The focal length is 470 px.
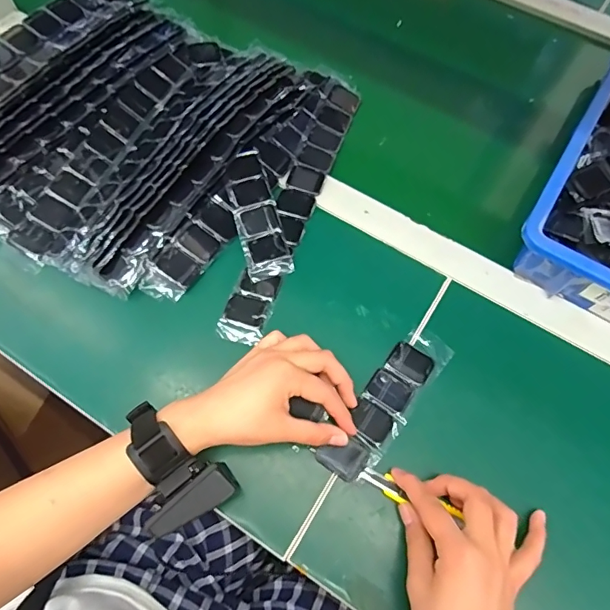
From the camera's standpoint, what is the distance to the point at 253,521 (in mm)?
388

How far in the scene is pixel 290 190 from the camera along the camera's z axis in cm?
51.1

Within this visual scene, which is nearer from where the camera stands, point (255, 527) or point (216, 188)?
point (255, 527)

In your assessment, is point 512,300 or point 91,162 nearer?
point 512,300

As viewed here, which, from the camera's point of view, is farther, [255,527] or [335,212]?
[335,212]

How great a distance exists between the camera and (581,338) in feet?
1.48

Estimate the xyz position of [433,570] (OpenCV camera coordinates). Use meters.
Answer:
(0.090, 0.186, 0.331)

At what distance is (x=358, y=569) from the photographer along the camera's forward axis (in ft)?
1.23

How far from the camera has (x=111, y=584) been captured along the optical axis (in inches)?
18.09

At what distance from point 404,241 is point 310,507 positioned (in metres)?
0.28

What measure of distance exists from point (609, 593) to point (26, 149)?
2.198ft

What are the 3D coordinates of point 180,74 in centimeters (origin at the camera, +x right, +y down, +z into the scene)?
(-15.3, -28.3, 58.1)

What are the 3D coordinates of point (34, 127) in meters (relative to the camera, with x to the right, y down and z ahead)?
(-0.284, -0.187, 0.497)

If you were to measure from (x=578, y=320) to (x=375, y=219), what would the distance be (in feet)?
0.74

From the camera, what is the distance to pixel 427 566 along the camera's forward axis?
1.106 ft

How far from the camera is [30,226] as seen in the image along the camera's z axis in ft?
1.58

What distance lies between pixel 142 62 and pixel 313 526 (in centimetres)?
52.6

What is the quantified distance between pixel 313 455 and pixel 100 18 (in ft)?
1.85

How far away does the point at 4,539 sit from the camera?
32.1 cm

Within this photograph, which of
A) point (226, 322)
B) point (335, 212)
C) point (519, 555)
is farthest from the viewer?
point (335, 212)

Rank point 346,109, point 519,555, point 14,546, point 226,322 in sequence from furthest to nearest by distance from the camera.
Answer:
point 346,109 → point 226,322 → point 519,555 → point 14,546

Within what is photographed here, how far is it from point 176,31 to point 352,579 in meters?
0.61

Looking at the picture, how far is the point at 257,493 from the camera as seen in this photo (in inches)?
15.69
